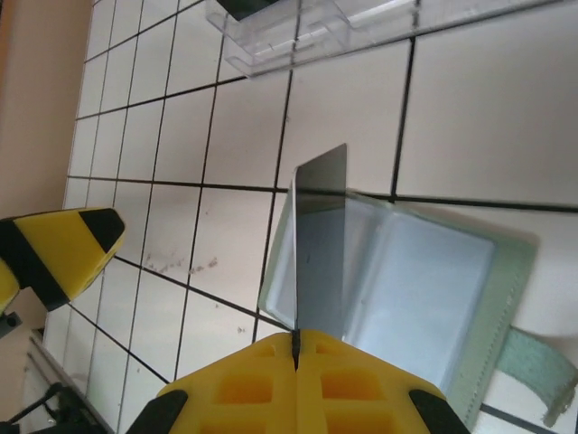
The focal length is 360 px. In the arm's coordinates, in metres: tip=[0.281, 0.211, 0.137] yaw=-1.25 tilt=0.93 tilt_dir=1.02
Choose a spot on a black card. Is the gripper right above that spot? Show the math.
Black card: pixel (321, 244)
Going straight down, the gripper lands at: (450, 320)
Gap right in the picture: about 0.002 m
Gap up in the picture: about 0.029 m
Picture right, in the arm's axes = (cos(yaw), sin(yaw)) = (cos(-1.25), sin(-1.25)) = (0.315, -0.949)
Picture up, in the arm's axes = (-sin(yaw), cos(yaw)) = (0.949, 0.315)
Move = gap right * picture right + gap up * picture up = 0.002 * (0.315, -0.949) + 0.029 * (0.949, 0.315) = (0.028, 0.007) m
Goal = tip + move = (0.281, 0.211) + (0.028, 0.007) = (0.309, 0.218) m
Length of the move = sqrt(0.028^2 + 0.007^2) = 0.029 m
Lined up (within 0.02 m)? 0.029 >= 0.02, so no
